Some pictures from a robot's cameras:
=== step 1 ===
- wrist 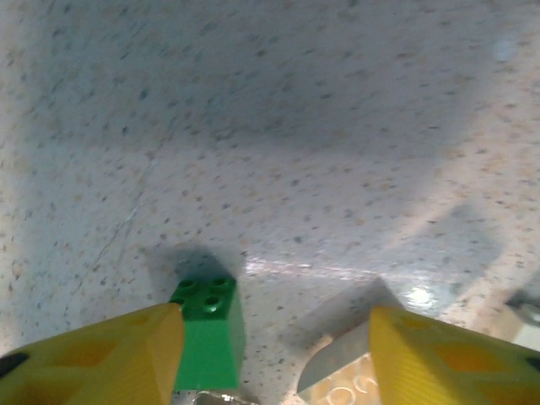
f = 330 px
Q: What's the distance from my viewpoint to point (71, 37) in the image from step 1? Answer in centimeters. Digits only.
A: 13.7
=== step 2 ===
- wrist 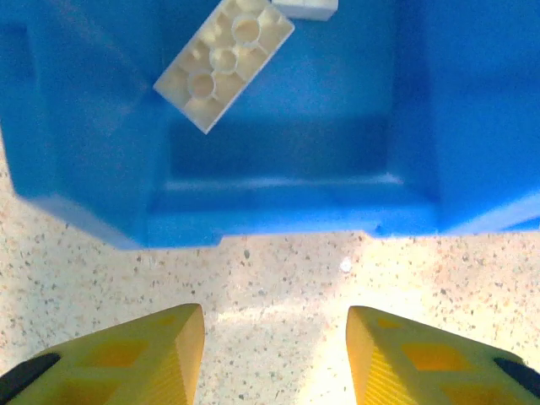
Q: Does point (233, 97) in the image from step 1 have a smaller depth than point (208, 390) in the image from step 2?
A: yes
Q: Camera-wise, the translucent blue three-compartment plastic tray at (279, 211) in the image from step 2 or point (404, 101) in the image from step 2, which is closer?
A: translucent blue three-compartment plastic tray at (279, 211) in the image from step 2
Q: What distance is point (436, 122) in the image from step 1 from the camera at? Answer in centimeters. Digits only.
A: 14.0
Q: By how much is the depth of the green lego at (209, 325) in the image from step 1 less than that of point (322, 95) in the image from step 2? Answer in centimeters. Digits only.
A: 4.1
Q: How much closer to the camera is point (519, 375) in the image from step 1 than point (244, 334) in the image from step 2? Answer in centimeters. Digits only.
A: 15.6
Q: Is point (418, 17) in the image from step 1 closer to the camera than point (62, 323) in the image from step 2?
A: yes
